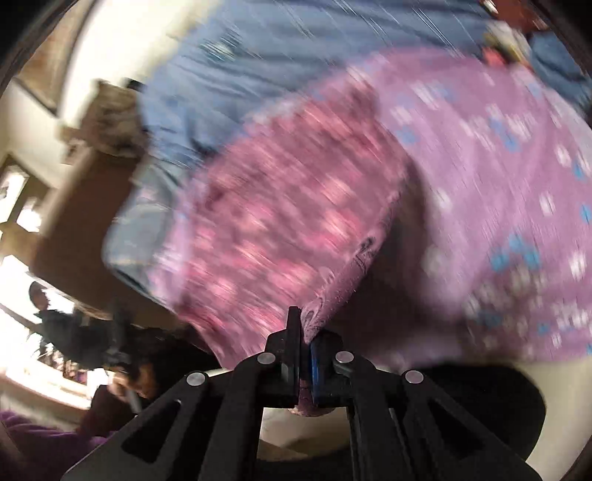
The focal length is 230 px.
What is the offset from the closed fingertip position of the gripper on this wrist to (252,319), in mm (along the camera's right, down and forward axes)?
(-72, 62, 191)

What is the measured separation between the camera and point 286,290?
11.30 inches

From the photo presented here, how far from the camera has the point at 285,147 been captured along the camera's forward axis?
401mm

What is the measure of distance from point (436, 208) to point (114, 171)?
1096 millimetres

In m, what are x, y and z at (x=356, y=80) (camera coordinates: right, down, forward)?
(0.128, -0.390, 0.396)

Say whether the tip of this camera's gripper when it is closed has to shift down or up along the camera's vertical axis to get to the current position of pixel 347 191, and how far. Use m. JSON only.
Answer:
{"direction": "up", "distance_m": 0.116}

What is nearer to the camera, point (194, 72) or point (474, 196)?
point (474, 196)

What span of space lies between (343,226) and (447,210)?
12.1 centimetres

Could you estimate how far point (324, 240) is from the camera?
273 mm

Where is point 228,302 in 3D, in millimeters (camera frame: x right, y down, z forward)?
(-118, 80, 354)

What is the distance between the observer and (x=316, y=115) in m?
0.40

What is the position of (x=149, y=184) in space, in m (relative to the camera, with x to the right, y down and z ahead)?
(-0.598, -0.270, 0.728)

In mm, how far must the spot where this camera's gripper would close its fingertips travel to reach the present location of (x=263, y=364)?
56

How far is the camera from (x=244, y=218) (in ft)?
1.24

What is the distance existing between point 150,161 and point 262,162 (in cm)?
72.9

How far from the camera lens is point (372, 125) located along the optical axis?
0.990ft

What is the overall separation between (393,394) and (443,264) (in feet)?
0.55

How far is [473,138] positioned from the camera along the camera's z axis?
188 mm

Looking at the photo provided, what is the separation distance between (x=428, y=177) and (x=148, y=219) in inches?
30.89

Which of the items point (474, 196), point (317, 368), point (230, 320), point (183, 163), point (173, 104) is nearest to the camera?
point (317, 368)

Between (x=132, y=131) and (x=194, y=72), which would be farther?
(x=132, y=131)

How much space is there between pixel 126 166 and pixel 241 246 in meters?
0.86

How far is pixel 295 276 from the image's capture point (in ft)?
0.92

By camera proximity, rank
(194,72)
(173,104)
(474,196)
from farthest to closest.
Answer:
1. (173,104)
2. (194,72)
3. (474,196)

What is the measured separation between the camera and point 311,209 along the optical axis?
11.79 inches

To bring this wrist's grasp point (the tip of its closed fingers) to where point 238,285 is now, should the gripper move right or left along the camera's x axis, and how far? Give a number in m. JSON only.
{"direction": "left", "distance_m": 0.097}

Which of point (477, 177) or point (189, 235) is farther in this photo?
point (189, 235)
